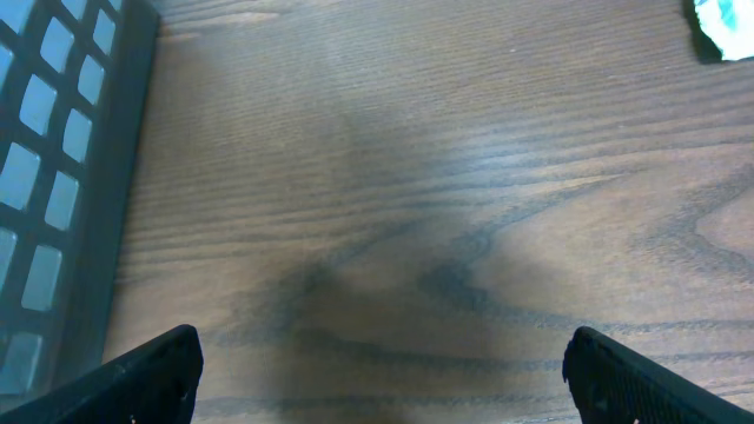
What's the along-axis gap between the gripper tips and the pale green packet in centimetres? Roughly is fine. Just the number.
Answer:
17
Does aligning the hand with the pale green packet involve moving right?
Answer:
yep
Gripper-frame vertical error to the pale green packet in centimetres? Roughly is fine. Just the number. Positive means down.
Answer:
-7
